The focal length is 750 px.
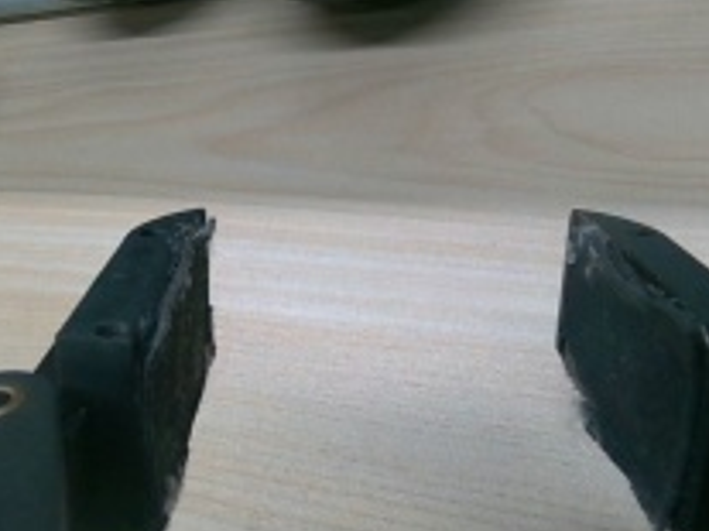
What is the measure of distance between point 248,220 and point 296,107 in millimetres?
41

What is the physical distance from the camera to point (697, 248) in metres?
0.148

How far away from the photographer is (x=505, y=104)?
18.6 cm

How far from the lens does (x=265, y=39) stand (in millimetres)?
236

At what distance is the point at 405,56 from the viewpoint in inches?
8.24

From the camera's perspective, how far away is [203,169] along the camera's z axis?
205mm

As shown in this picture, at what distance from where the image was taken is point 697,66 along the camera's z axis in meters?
0.176

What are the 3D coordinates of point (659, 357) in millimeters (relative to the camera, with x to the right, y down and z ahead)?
(30, 9, 76)

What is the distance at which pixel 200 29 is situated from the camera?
252 mm

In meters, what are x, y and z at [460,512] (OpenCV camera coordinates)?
(0.018, 0.042, 0.130)

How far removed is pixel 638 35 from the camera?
0.614ft

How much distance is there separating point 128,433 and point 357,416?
7.9 cm

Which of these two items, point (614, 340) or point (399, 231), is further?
point (399, 231)

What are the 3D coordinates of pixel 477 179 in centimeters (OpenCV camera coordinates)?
(2.9, -2.0, 17.4)

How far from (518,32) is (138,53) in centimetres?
13.2

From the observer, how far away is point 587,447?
131mm

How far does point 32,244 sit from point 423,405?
0.411ft

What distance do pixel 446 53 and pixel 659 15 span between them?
55 mm

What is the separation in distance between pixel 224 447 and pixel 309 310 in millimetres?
34

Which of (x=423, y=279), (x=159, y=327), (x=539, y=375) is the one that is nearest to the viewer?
(x=159, y=327)

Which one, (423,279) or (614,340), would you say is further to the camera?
(423,279)

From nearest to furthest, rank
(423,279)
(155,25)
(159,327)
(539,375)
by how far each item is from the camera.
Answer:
(159,327) → (539,375) → (423,279) → (155,25)

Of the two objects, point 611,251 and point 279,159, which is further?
point 279,159
